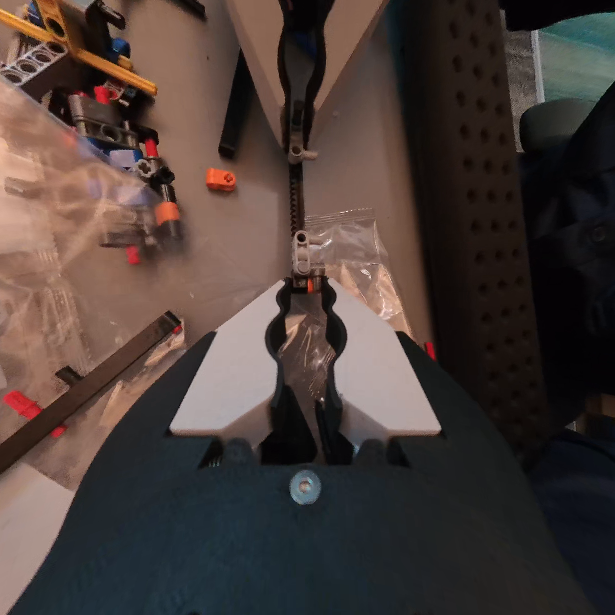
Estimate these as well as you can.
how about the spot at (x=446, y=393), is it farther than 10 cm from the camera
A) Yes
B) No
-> B) No
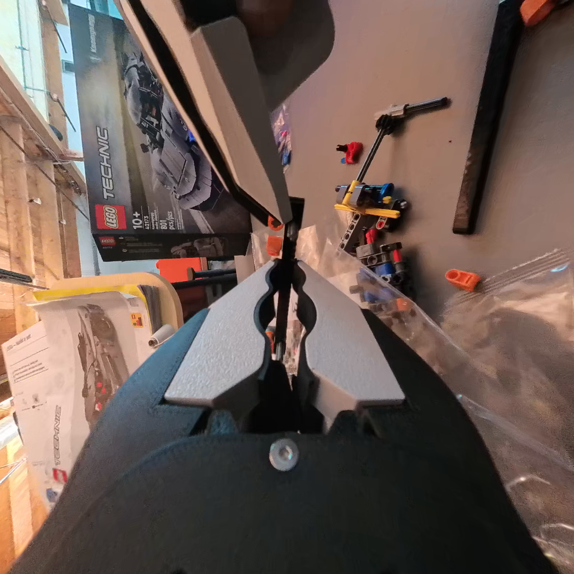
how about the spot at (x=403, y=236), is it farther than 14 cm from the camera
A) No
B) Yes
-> B) Yes
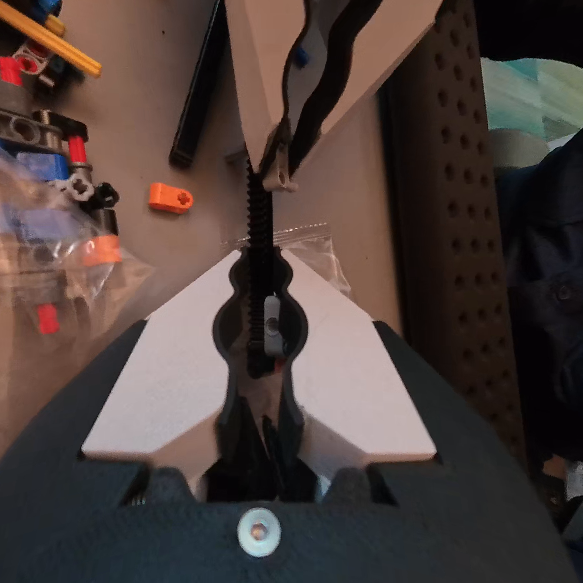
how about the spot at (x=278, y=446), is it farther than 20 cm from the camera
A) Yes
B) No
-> B) No
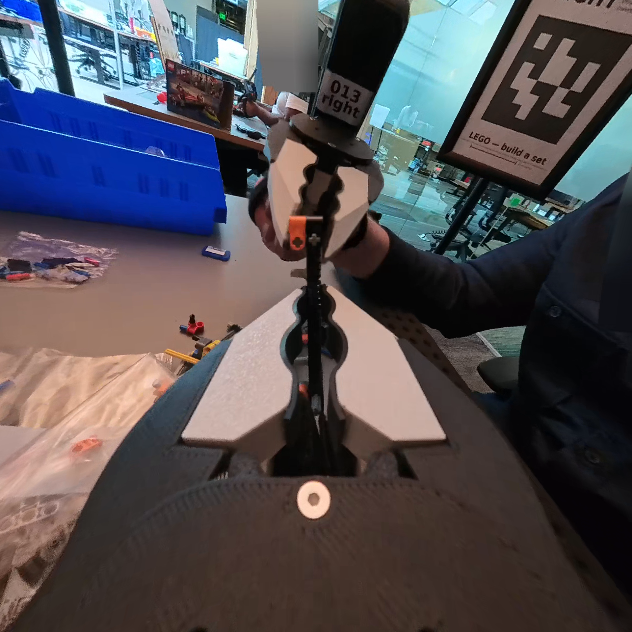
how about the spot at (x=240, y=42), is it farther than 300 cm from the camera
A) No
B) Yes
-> B) Yes
